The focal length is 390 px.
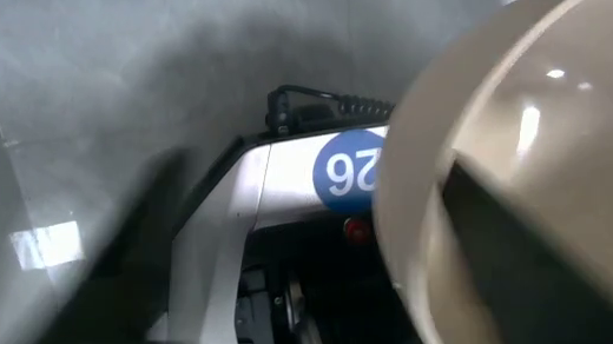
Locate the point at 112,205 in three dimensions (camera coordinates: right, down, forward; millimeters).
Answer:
(-328, 57, 625)

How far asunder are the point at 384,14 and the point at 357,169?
0.341 m

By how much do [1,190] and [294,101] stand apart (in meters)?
0.464

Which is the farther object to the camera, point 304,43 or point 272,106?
point 304,43

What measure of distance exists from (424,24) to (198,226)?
0.509 metres

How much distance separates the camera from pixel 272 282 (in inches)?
19.82

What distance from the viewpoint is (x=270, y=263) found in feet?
1.514

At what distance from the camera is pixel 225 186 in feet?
1.382

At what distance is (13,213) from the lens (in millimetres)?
561

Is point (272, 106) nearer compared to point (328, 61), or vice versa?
point (272, 106)

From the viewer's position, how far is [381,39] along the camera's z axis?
0.655m

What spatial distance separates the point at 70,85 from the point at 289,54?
34.1 centimetres

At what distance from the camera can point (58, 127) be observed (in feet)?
1.868

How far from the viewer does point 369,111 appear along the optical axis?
0.431m

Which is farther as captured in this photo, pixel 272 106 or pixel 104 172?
pixel 104 172

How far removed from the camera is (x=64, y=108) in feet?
1.849

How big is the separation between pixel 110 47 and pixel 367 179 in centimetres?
42.8

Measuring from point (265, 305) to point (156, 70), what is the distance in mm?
388

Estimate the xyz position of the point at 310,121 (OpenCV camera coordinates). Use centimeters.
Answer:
(0.4, -5.7, 43.9)

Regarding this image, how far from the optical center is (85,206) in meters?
0.616

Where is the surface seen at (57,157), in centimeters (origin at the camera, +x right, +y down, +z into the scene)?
(-39.7, -2.3, 58.1)
